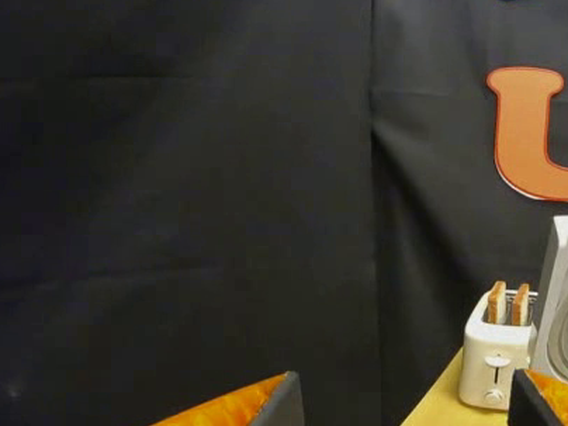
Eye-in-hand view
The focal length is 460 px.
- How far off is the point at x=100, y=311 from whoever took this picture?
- About 24.4 inches
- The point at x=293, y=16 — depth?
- About 28.9 inches
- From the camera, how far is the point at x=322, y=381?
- About 34.6 inches
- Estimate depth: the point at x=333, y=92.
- About 32.0 inches
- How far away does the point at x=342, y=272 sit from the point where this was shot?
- About 34.7 inches
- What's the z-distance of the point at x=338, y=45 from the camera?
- About 31.5 inches
